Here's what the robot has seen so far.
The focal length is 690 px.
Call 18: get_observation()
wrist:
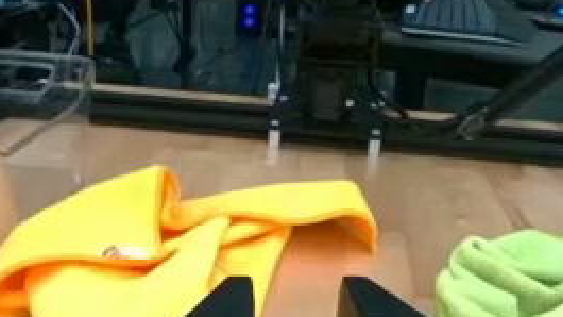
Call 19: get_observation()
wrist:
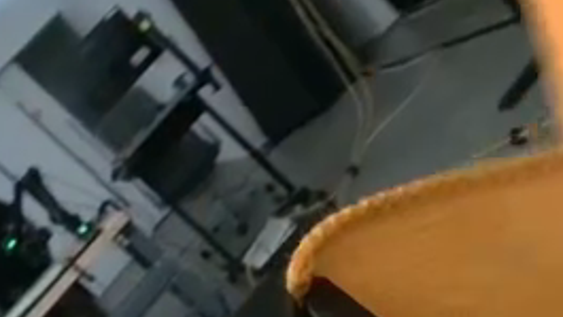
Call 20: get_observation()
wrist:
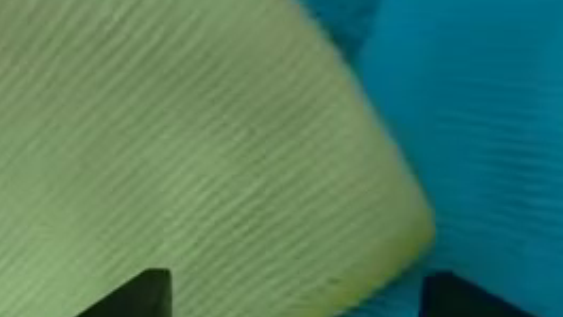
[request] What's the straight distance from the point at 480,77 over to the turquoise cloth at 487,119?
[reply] ~7 millimeters
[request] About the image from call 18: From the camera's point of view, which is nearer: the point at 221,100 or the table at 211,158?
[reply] the table at 211,158
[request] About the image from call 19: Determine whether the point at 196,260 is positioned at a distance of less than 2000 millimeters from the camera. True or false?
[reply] false
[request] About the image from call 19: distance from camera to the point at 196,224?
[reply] ~3468 millimeters
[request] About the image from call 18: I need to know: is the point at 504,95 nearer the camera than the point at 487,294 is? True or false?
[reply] false
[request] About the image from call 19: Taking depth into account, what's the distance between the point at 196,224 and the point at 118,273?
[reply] ~468 millimeters
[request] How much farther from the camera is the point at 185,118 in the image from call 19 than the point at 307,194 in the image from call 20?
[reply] 3320 millimeters
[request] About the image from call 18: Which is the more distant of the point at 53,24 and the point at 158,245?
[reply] the point at 53,24
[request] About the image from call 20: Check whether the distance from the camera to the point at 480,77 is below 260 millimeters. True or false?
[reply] true
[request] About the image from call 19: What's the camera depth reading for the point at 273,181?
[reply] ~3920 millimeters
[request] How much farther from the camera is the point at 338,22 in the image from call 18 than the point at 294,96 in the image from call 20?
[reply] 584 millimeters
